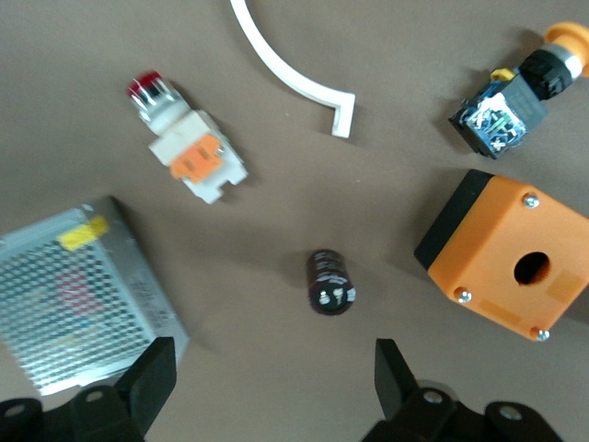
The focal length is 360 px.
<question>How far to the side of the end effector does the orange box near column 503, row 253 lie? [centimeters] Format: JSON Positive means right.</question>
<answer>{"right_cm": 12.7}</answer>
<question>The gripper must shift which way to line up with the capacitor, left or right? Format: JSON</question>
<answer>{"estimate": "right"}</answer>
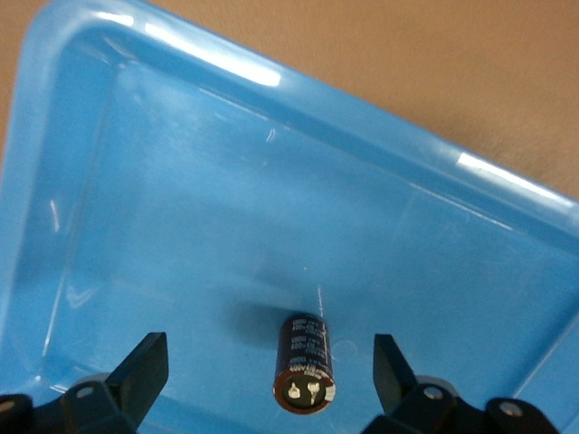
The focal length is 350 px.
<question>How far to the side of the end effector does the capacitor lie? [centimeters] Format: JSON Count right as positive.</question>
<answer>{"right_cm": 1.7}</answer>
